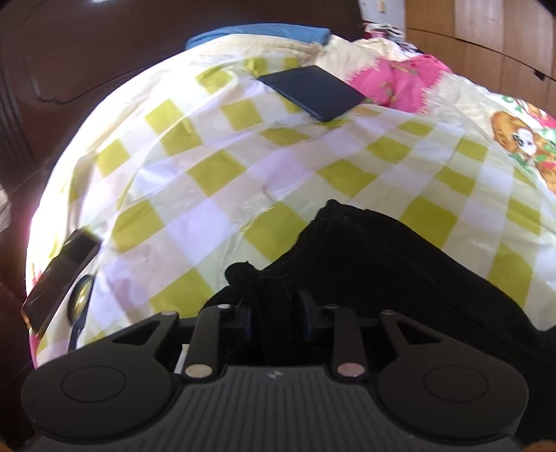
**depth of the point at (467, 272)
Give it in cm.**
About 16.3 centimeters

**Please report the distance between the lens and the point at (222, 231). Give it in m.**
About 0.242 meters

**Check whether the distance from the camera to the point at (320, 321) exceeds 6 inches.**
No

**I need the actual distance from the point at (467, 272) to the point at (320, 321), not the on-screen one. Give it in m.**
About 0.157 meters

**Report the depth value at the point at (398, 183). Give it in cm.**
About 27.0 centimeters

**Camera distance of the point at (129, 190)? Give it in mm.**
About 273 millimeters

